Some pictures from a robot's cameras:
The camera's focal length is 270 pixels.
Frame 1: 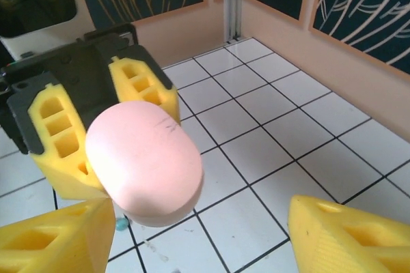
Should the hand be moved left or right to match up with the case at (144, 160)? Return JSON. {"estimate": "left"}
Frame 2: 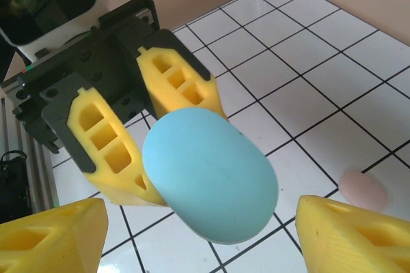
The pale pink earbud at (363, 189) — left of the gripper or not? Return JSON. {"estimate": false}
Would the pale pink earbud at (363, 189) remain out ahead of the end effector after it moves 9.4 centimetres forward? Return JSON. {"estimate": true}
